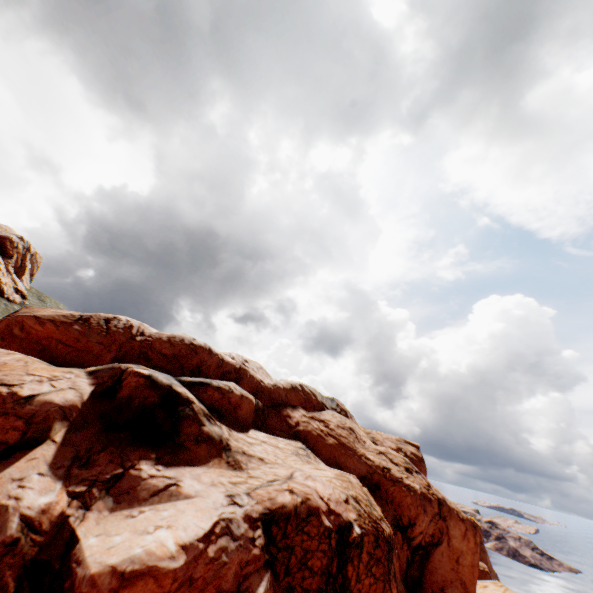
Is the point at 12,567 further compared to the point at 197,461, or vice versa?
the point at 197,461

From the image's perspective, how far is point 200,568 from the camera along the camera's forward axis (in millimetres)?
11121

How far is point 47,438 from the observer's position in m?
15.2

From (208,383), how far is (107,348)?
9246 millimetres

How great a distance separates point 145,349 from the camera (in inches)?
1045

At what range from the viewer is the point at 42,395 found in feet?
54.3

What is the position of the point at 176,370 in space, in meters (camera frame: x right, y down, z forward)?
(-10.25, 6.42, 26.72)

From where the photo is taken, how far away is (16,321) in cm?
2433

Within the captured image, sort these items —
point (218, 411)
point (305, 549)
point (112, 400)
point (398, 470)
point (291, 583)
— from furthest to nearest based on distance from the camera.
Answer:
1. point (398, 470)
2. point (218, 411)
3. point (112, 400)
4. point (305, 549)
5. point (291, 583)

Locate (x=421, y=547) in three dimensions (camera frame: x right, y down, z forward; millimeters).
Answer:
(10407, 21126, 26453)

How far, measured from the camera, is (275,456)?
70.4ft

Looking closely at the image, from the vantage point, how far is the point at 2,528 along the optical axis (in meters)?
10.8

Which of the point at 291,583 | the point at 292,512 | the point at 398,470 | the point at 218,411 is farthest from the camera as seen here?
the point at 398,470

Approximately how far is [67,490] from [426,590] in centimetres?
3007

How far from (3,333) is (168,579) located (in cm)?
2491

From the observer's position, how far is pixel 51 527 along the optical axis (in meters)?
12.0

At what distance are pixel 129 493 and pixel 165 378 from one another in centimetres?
811

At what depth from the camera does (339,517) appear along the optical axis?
15.9m

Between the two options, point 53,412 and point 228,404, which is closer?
point 53,412

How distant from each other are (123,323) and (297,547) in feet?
75.9

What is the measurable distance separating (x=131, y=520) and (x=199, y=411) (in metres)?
8.20

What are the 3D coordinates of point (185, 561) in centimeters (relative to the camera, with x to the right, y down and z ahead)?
(-393, 939, 1087)
